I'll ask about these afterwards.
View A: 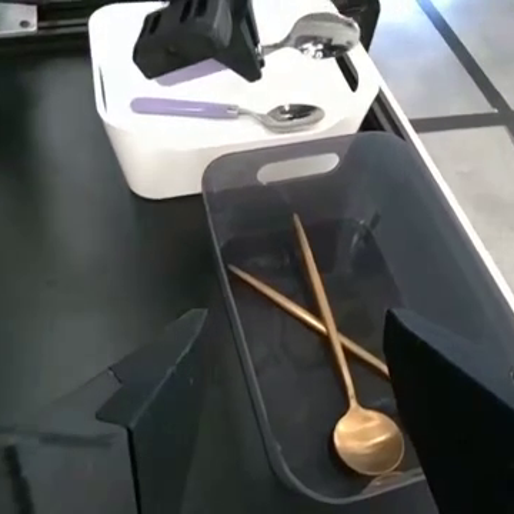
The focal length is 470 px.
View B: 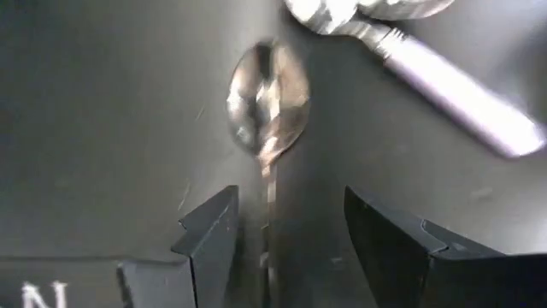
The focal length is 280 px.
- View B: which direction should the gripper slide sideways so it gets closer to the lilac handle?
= right
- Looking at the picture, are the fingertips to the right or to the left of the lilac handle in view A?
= right
